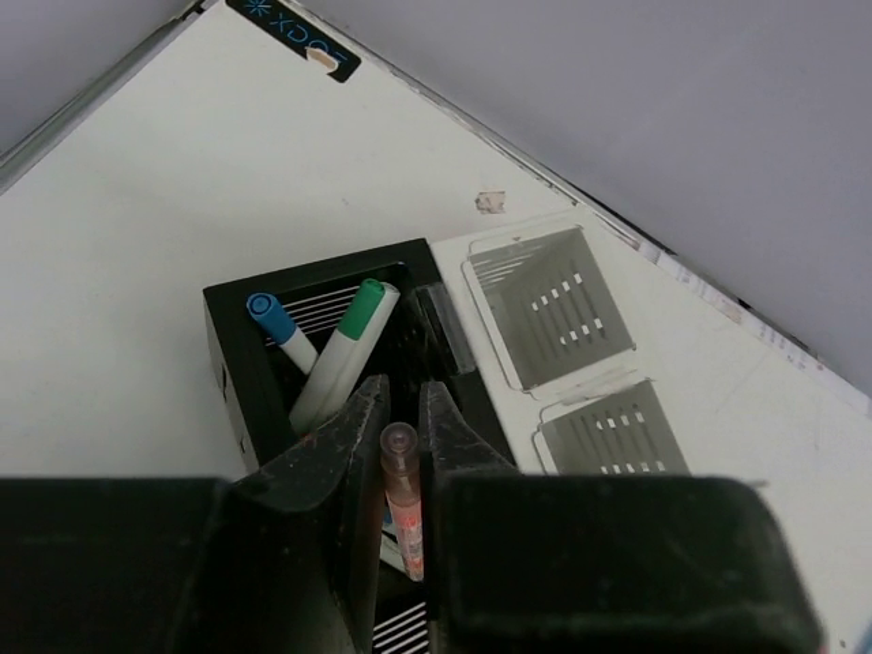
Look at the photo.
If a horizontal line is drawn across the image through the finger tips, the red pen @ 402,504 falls below it.
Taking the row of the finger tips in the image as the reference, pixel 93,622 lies below it.
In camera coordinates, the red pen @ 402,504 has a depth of 5.4 inches.
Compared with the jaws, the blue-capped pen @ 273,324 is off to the left.
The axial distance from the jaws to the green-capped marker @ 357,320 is 3.4 inches.
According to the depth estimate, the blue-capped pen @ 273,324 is 9.0 inches from the camera.
